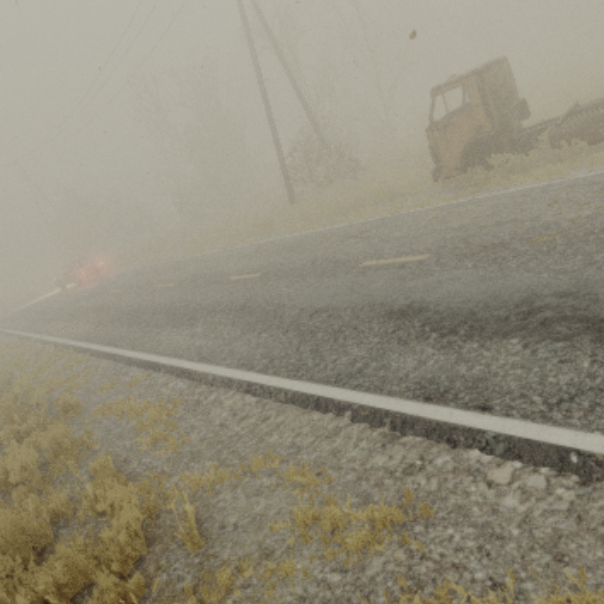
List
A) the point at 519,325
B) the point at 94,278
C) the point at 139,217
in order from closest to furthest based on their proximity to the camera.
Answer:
the point at 519,325 → the point at 94,278 → the point at 139,217

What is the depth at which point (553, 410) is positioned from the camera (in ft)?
14.8

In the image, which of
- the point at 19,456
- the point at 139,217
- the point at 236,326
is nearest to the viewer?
the point at 19,456

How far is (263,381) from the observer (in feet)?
23.9

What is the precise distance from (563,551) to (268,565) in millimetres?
2031

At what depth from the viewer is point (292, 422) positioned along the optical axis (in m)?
6.18

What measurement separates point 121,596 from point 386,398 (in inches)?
122

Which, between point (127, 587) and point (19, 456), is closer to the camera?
point (127, 587)

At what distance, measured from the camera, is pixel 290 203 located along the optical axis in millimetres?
23661

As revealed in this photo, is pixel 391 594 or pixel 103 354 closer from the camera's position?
pixel 391 594

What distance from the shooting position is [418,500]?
4299 millimetres

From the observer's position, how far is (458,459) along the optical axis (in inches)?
180

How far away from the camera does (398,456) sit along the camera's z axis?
490 centimetres

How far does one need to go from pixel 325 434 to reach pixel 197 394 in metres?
3.02

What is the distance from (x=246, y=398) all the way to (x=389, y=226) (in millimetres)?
6917

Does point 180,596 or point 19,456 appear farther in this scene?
point 19,456

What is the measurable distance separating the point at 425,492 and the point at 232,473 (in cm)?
214

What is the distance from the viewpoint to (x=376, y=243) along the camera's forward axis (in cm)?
1165

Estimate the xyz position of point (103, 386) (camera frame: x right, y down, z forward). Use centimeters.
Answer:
(-395, 168, 1026)

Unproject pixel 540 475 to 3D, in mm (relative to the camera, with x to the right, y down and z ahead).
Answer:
(1661, 1250, 4086)

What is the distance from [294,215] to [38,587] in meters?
18.0
